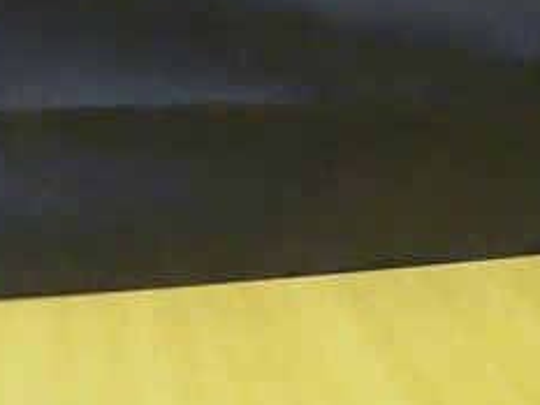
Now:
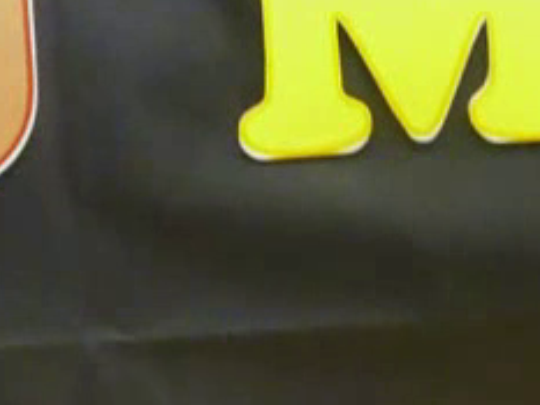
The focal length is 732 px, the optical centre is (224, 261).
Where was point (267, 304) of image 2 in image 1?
[125, 78]
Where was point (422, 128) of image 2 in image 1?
out of view
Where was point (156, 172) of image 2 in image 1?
out of view
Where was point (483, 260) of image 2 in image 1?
[385, 48]
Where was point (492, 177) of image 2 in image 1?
out of view
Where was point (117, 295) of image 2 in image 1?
out of view
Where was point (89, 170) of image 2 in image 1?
out of view
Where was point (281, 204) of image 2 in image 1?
out of view
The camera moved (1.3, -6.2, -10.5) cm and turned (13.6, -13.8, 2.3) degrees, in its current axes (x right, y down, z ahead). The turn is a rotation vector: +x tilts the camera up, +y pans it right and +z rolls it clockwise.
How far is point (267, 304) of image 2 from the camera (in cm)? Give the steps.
Same point in image 1: (125, 78)
Lens distortion: too large to triangulate
Depth ≈ 59.5 cm
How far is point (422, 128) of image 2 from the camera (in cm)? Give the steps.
Same point in image 1: out of view, so can't triangulate
Depth ≈ 55.7 cm
